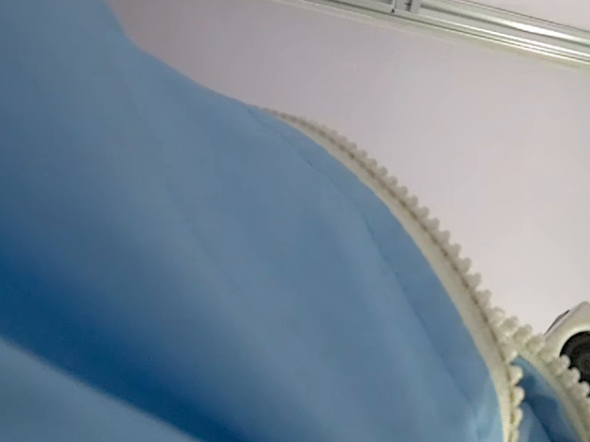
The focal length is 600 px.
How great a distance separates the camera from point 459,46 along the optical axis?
29.69 inches

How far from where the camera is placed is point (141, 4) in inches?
30.73

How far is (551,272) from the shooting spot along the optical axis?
709mm

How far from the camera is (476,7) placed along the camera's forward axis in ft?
2.384

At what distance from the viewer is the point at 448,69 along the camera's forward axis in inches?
29.59

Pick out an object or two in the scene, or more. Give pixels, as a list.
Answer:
- white zipper [437, 243]

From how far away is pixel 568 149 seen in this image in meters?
0.729

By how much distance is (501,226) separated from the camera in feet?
2.367
